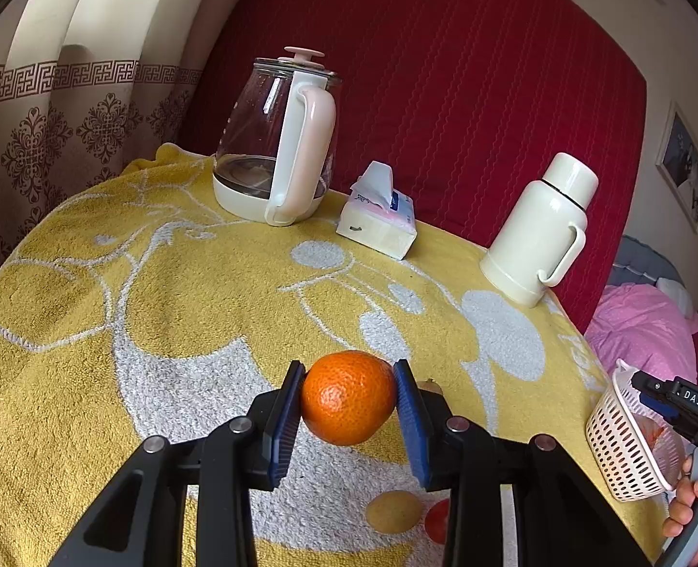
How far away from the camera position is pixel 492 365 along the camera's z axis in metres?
0.262

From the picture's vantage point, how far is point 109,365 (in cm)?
12.9

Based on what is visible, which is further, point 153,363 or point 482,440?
point 153,363

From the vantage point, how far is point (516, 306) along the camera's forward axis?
38.9cm

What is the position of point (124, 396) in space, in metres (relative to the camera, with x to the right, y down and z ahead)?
(-0.126, 0.062, 0.123)

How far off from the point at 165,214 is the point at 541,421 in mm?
428

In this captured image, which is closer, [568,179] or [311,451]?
[311,451]

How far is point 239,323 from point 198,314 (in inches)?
1.21

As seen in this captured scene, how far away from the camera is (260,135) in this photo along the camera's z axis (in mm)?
282

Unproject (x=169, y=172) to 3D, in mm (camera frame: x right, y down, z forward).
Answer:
(-223, -141, 304)

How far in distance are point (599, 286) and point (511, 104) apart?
843 mm

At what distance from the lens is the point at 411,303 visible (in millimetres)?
284

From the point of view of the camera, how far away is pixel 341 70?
718 millimetres

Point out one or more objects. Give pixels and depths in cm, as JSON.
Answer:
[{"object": "orange", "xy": [347, 396], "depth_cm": 9.8}]

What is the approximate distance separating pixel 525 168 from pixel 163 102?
3.637 feet

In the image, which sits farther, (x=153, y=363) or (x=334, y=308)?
(x=334, y=308)

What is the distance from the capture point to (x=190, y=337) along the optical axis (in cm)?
17.4

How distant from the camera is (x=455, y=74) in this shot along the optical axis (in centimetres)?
72.3
